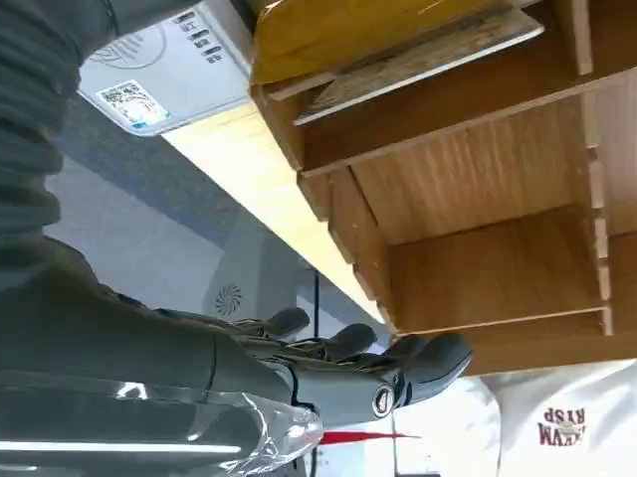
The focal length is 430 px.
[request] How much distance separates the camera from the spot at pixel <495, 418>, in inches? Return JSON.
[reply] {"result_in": 29.5}
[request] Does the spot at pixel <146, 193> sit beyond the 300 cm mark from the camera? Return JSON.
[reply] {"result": false}
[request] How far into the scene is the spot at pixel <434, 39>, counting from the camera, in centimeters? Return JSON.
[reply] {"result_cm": 12.5}
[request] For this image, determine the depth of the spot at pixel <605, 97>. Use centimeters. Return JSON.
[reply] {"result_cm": 17.2}
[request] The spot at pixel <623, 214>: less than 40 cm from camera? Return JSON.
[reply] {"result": true}
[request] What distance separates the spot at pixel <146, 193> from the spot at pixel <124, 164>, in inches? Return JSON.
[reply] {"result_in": 7.9}
